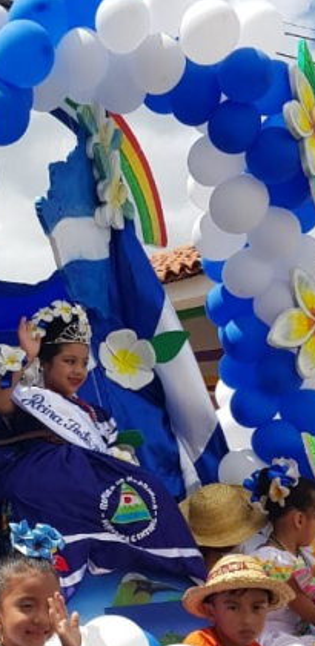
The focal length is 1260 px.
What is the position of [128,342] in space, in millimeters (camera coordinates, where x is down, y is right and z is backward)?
(83, -120, -5202)

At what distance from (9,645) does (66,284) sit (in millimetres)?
2345

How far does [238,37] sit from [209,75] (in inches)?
7.6

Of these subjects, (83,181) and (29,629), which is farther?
(83,181)

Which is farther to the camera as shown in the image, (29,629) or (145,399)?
(145,399)

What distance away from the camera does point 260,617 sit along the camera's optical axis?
3.31m

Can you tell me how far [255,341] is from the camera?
5380 mm

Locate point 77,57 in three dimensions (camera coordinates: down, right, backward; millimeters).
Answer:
(-937, -288, -4657)

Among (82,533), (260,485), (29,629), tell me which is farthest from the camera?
(260,485)

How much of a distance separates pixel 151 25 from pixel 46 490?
1.80 m

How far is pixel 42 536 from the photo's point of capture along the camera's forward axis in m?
2.99

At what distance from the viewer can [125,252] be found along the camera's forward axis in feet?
17.6

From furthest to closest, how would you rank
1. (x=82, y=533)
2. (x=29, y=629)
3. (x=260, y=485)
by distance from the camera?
(x=260, y=485) → (x=82, y=533) → (x=29, y=629)

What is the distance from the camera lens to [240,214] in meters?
5.13

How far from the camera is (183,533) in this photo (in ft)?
14.2

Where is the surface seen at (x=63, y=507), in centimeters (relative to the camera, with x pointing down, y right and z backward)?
(60, -31, -411)

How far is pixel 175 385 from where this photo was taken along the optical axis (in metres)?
5.26

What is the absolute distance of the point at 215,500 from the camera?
467cm

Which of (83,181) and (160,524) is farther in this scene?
(83,181)

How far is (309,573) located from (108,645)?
1.68 metres

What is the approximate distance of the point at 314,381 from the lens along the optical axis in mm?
5380

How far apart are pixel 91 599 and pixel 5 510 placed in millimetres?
428

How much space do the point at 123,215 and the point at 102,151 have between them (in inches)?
11.0
